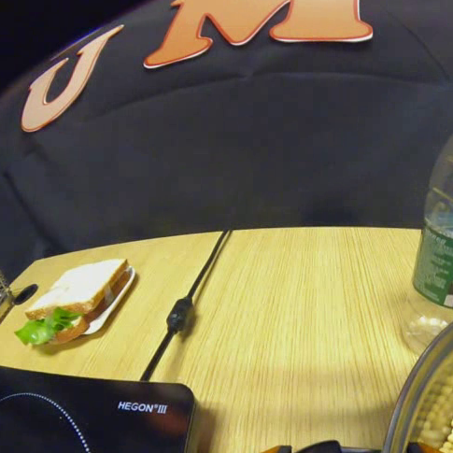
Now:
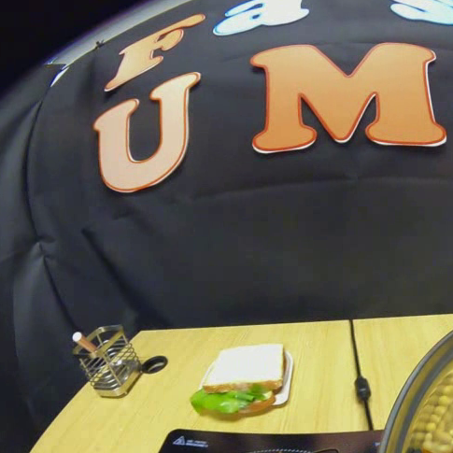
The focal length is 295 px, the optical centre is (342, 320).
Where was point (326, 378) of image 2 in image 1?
[159, 302]
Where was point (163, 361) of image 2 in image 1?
[35, 290]
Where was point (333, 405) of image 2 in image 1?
[150, 336]
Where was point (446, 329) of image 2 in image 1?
[345, 243]
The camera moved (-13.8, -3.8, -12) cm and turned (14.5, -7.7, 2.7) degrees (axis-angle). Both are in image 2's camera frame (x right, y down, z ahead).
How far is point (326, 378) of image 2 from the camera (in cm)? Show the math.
In image 1: (159, 302)
Lens distortion: too large to triangulate
Depth by eye ~ 41.4 cm
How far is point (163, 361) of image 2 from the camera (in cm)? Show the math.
In image 1: (35, 290)
Lens distortion: too large to triangulate
Depth by eye ~ 43.7 cm
